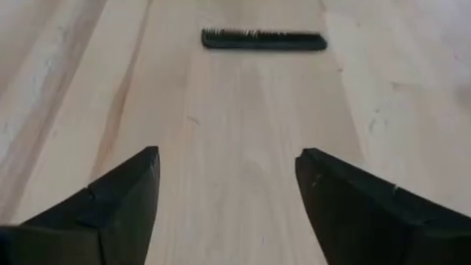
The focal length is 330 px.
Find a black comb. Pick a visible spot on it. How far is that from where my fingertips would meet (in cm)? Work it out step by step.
Where the fingertips would meet: pixel (228, 160), depth ≈ 10.9 cm
Black comb: pixel (219, 39), depth ≈ 31.8 cm
Ahead = object depth - fingertip depth = 31.8 - 10.9 = 20.9 cm
Right of the fingertips ≈ 1.1 cm
Down from the fingertips ≈ -8.0 cm
Distance = √(ahead² + right² + down²) = √(20.9² + 1.1² + (-8.0)²) = 22.4 cm
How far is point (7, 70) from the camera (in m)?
0.272
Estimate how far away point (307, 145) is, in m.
0.253
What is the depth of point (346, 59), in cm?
32.2
